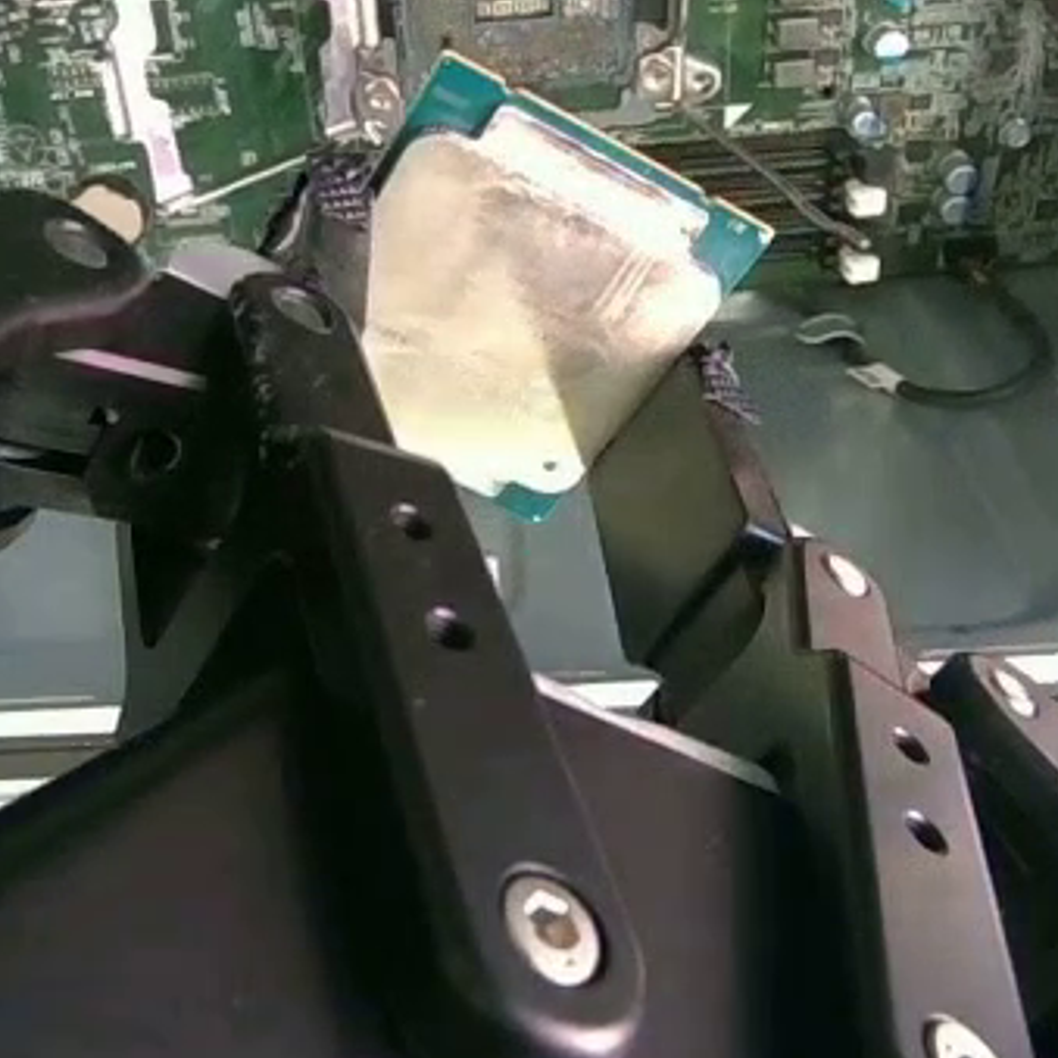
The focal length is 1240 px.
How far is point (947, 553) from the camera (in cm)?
26.4
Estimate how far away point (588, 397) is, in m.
0.15
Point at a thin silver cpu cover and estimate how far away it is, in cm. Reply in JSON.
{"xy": [544, 266], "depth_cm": 14.3}
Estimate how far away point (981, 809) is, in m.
0.11
